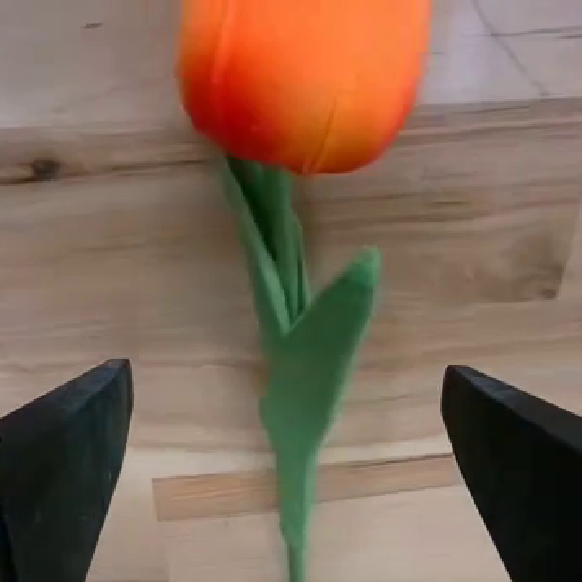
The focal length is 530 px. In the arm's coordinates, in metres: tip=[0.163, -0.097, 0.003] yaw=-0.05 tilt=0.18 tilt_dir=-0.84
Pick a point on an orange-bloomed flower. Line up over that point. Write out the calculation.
Orange-bloomed flower: at (299, 67)
Where the gripper would land: (295, 389)
Offset right in the picture ≈ -0.006 m
Offset up in the picture ≈ 0.063 m
Picture right, in the arm's axes = (cos(yaw), sin(yaw)) = (cos(-0.05), sin(-0.05)) = (0.999, -0.050)
Picture up, in the arm's axes = (-sin(yaw), cos(yaw)) = (0.050, 0.999)
Move = offset right × picture right + offset up × picture up = -0.006 × (0.999, -0.050) + 0.063 × (0.050, 0.999) = (-0.003, 0.063) m
Goal = tip + move = (0.163, -0.097) + (-0.003, 0.063) = (0.160, -0.034) m
Distance to move = √((-0.003)² + 0.063²) = 0.063 m
Lined up before moving (within 0.02 m)? 0.063 ≥ 0.02, so no
